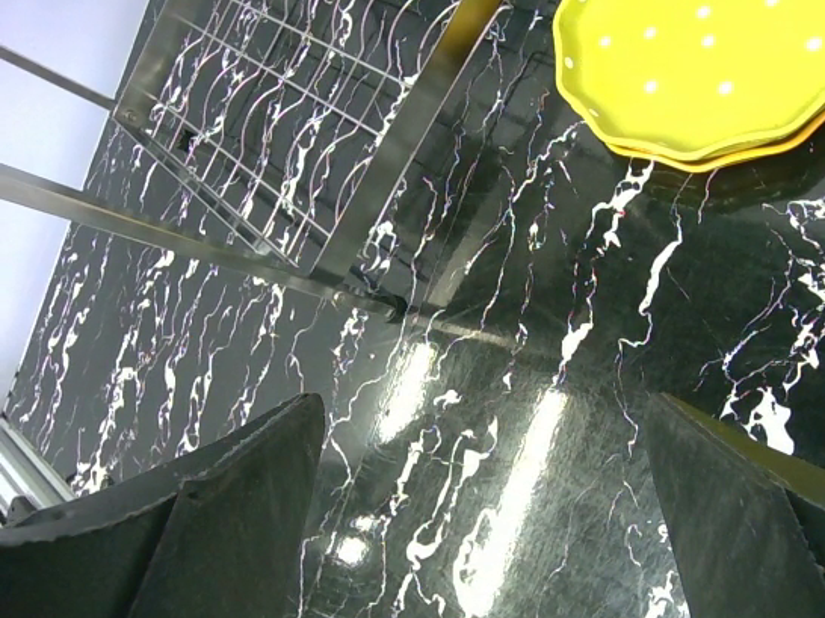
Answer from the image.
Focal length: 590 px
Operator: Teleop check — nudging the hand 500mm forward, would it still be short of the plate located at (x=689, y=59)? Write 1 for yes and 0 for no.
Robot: 0
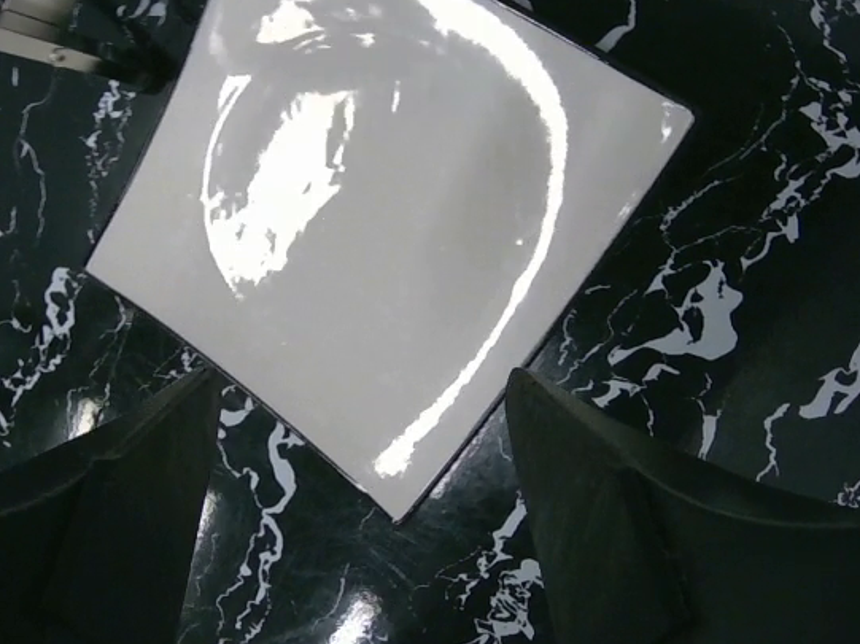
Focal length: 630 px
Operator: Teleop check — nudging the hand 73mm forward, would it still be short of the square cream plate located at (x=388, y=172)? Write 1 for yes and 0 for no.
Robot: 1
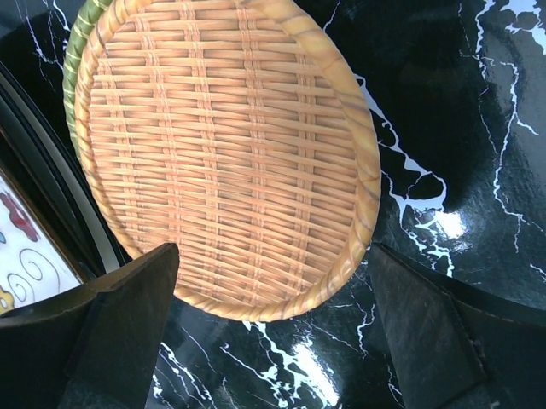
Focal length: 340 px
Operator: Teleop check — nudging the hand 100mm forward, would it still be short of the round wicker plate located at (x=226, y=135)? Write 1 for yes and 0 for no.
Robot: 0
